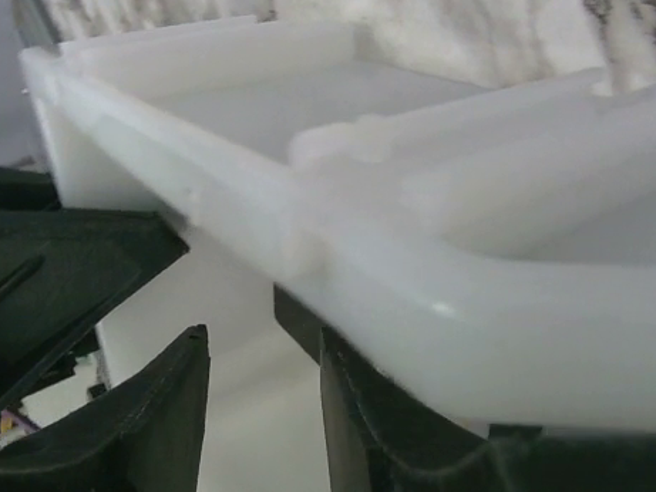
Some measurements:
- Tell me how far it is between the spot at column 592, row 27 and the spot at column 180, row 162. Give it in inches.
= 3.0
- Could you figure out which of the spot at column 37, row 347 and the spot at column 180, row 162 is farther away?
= spot at column 37, row 347
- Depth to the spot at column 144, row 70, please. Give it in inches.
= 4.7
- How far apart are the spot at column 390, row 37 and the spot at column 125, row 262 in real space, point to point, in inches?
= 3.5
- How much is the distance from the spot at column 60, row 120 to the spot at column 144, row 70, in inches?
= 1.1
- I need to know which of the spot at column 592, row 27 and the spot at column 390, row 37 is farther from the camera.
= spot at column 390, row 37
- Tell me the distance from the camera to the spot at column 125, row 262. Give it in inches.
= 5.8
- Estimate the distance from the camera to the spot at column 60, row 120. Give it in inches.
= 5.2
